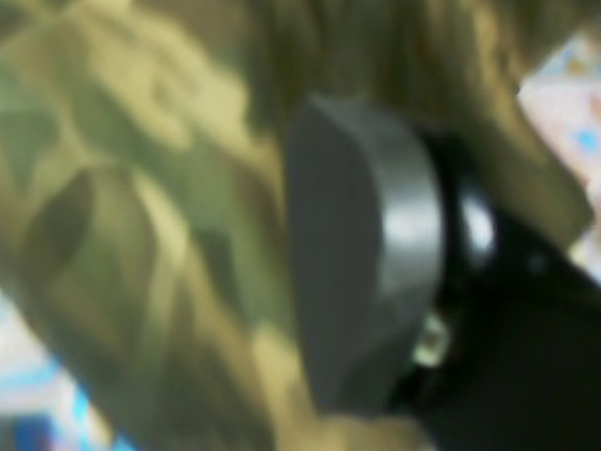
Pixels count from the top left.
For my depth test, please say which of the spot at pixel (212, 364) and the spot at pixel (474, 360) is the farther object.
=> That would be the spot at pixel (212, 364).
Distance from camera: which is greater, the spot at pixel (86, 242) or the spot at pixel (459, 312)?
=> The spot at pixel (86, 242) is the farther one.
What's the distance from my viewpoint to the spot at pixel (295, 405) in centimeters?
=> About 24.8 cm from the camera.
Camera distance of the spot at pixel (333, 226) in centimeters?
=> Maybe 9.2 cm.
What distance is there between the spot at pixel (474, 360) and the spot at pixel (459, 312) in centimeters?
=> About 0.5 cm.
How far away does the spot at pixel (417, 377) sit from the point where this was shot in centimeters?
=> Somewhere near 8.7 cm.
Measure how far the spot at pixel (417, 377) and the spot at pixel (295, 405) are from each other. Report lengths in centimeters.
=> They're about 16.8 cm apart.
